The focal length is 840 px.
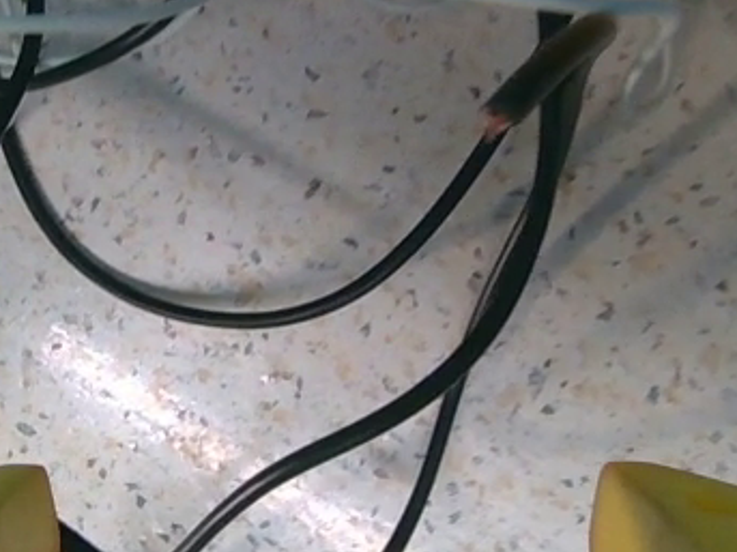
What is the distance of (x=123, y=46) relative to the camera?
0.15 metres

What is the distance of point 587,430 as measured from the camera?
162mm

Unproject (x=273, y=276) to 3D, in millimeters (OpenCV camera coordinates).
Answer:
(-19, 0, 166)

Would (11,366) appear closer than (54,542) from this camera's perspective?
No

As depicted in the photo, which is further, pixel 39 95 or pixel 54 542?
pixel 39 95

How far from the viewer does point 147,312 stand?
0.17 m

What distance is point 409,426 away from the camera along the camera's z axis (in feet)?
0.55

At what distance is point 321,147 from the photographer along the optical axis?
0.16m

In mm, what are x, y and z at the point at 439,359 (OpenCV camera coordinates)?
(13, 16, 164)

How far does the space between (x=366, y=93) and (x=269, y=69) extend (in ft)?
0.06

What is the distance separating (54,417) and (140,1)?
89 millimetres

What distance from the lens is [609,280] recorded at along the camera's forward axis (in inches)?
6.17

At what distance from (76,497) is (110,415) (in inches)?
0.80

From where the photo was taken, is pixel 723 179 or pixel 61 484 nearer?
pixel 723 179

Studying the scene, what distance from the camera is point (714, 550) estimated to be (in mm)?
74

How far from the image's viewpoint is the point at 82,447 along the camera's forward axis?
0.584 feet

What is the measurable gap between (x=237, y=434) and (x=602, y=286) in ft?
0.25
